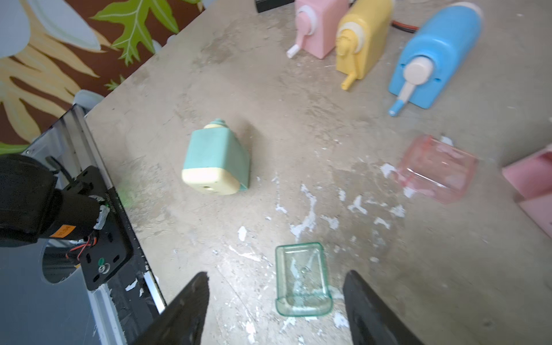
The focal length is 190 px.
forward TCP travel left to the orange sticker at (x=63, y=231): 0.135 m
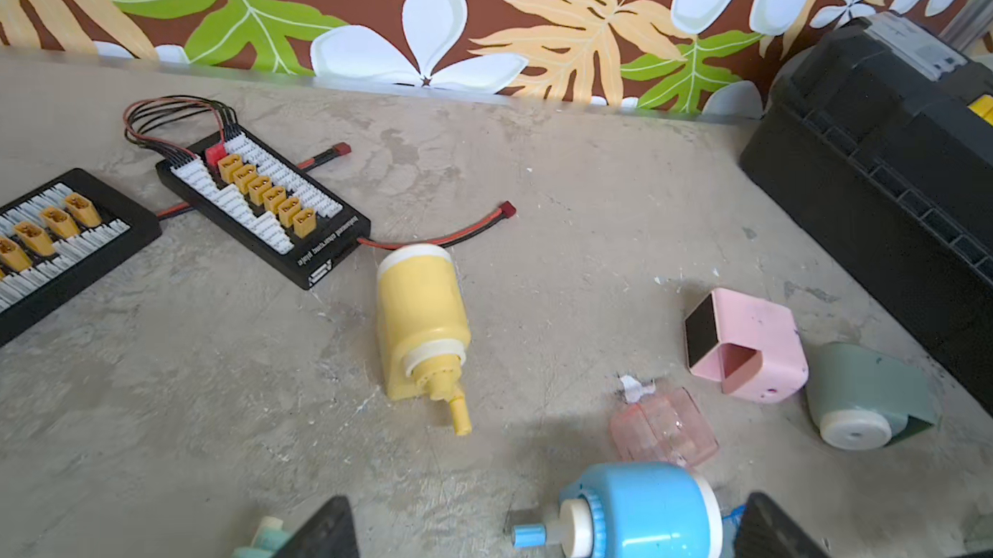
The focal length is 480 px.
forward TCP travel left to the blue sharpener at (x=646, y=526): 0.093 m
